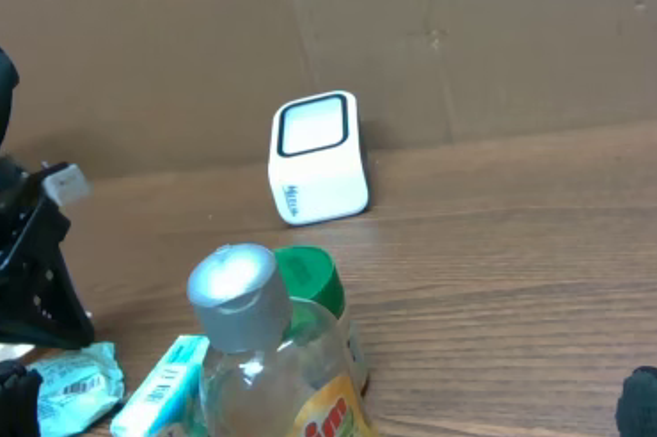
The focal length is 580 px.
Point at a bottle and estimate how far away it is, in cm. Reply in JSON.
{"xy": [288, 398], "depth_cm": 19.3}
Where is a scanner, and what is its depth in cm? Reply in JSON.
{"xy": [316, 157], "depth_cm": 53.4}
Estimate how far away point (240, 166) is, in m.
0.749
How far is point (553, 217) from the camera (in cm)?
45.5
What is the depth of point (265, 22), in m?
0.651
